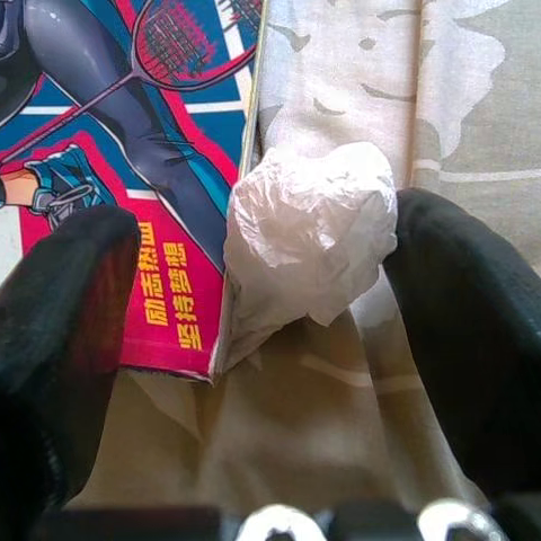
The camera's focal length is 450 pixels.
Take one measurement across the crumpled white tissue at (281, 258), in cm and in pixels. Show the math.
Physical size ≈ 3.4 cm
Edge pixels: (225, 252), (378, 269)
Size in the image = √((378 − 225)² + (269 − 252)²) = 154 px
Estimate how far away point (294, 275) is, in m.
0.09
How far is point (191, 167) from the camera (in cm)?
12.4
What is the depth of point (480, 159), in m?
0.12
